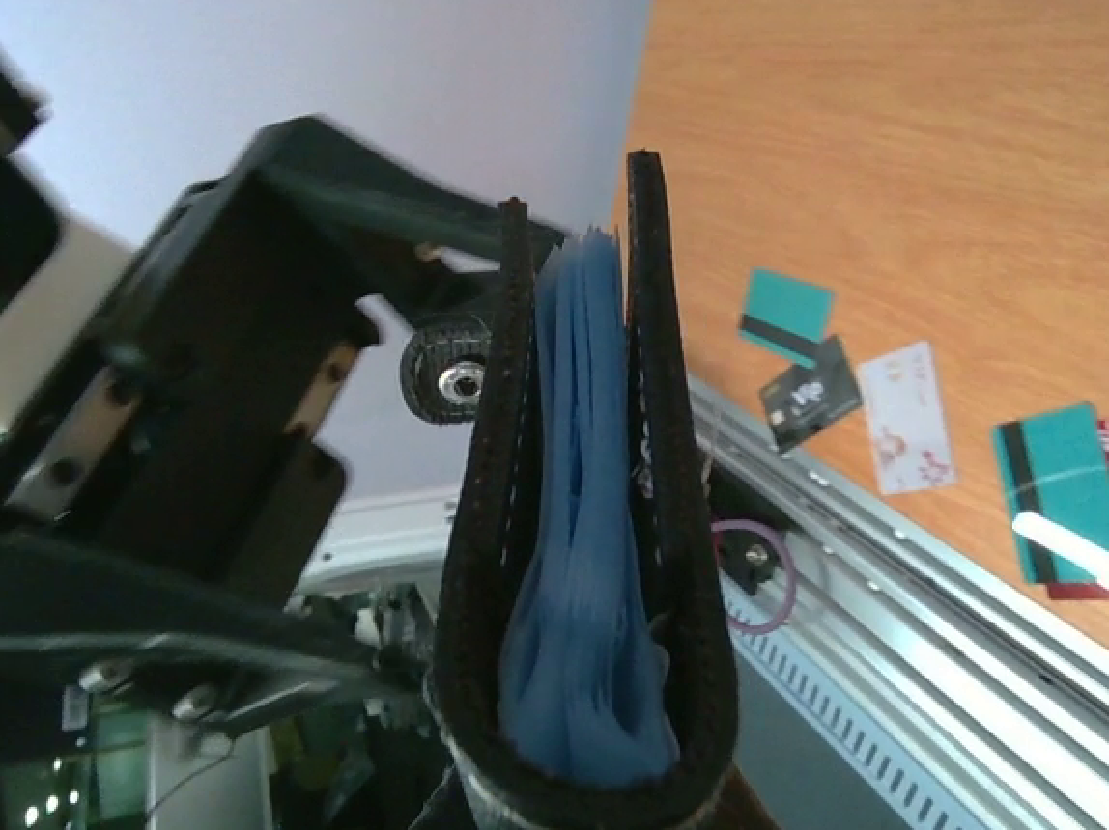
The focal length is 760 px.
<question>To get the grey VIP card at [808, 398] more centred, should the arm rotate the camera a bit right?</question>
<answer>yes</answer>
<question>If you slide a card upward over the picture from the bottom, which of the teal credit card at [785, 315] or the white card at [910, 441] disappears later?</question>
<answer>the teal credit card</answer>
